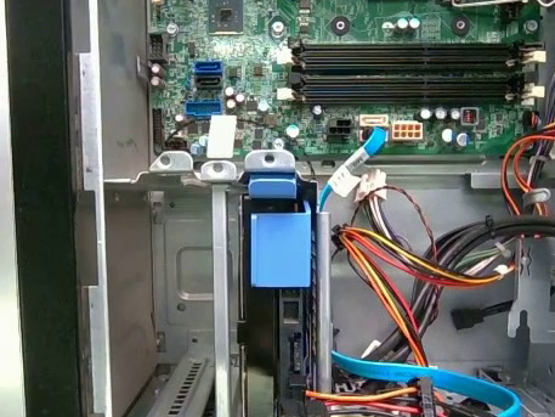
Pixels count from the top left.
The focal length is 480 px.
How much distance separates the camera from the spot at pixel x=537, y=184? 11.6 inches
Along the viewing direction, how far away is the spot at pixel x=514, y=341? 12.7 inches
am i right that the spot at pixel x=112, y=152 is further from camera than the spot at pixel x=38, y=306 Yes
